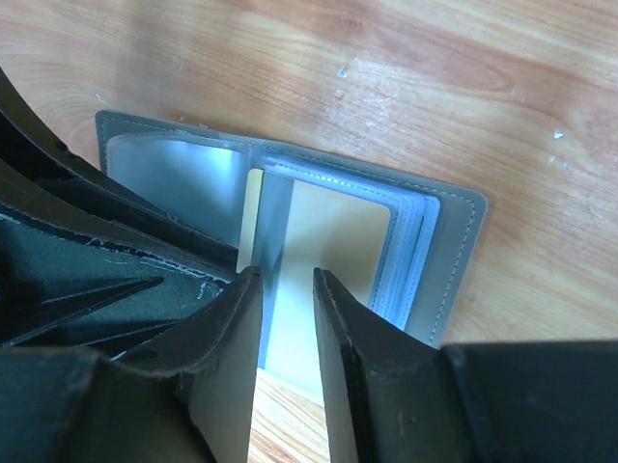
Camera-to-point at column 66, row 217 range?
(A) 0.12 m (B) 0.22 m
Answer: A
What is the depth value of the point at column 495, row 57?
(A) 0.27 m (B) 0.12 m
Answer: B
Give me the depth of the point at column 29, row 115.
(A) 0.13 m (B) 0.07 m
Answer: A
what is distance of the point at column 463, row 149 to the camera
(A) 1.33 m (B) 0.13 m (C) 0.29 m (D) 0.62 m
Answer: B
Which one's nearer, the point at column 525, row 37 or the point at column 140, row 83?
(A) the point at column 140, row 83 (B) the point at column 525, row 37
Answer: B
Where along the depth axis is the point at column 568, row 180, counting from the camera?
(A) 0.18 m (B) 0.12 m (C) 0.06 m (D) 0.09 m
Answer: B
